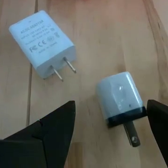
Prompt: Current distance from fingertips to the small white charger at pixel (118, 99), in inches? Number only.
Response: 0.3

